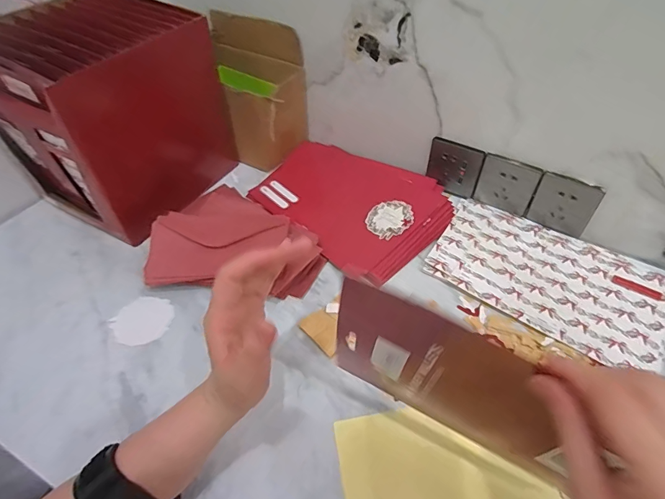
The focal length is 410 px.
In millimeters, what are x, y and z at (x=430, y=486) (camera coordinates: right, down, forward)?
(96, 232, 395)

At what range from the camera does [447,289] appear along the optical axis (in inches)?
21.45

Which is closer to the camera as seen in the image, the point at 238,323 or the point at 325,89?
the point at 238,323

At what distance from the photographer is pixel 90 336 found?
51.5 cm

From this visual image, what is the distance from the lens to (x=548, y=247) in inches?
22.95

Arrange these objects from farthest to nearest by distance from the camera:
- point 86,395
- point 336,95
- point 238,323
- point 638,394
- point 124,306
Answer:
1. point 336,95
2. point 124,306
3. point 86,395
4. point 238,323
5. point 638,394

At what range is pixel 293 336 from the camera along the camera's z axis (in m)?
0.505

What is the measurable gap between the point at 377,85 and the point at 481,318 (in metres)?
0.376

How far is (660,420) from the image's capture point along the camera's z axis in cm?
17.8

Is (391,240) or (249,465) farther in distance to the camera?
(391,240)

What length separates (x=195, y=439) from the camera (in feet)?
1.156

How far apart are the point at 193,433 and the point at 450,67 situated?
0.523 metres

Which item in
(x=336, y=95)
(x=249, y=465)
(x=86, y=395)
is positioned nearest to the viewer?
(x=249, y=465)

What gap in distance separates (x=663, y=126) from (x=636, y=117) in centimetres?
3.2

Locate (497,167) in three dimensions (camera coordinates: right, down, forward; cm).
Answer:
(24.8, -12.2, 59.8)

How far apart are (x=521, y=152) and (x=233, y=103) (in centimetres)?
43.4

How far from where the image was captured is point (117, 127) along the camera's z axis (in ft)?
1.793

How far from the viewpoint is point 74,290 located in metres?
0.546

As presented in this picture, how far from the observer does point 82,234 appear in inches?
23.83

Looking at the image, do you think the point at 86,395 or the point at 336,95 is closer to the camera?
the point at 86,395

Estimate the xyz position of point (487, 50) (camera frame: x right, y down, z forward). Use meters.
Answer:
(0.197, -0.252, 0.506)

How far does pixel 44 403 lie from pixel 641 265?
2.498 ft

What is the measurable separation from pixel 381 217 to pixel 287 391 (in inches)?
10.95
